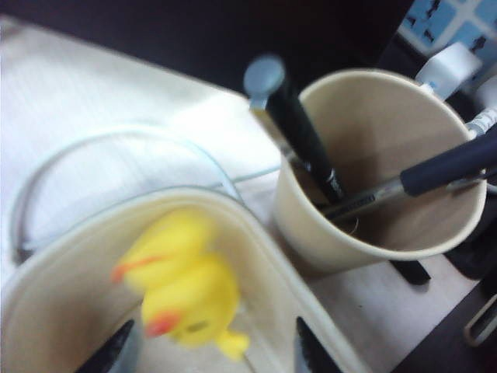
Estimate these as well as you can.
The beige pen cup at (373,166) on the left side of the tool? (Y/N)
N
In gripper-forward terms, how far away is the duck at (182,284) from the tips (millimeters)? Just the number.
44
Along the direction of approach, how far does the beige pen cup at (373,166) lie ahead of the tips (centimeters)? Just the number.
8.4
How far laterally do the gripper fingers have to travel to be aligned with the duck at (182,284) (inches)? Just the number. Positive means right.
-0.9
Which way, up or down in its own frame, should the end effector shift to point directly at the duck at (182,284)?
down
